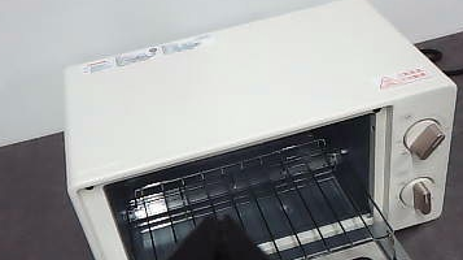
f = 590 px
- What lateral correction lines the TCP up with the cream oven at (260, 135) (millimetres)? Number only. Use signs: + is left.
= -36
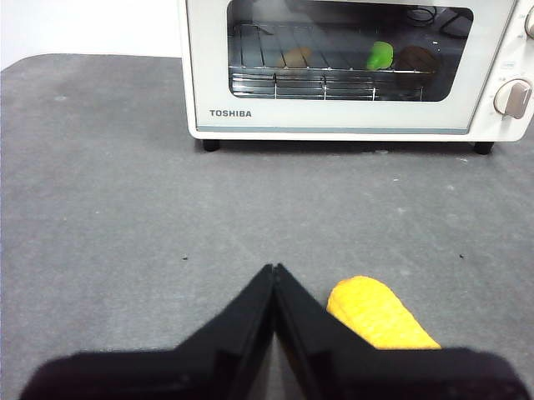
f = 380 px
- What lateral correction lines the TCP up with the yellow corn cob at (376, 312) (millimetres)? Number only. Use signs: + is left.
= -56
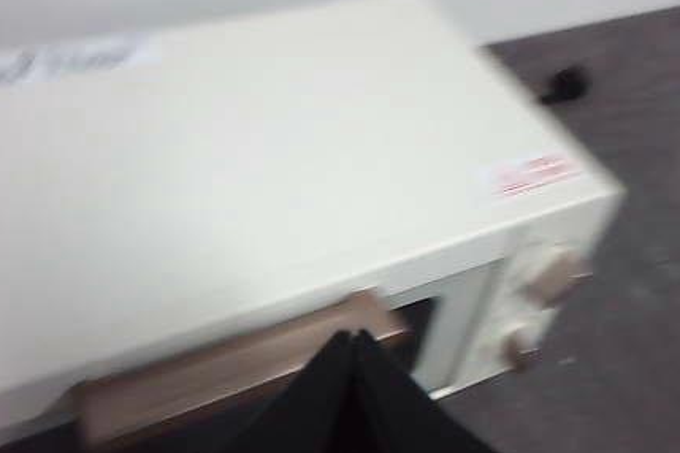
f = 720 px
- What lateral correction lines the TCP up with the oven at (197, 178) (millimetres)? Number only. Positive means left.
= 76
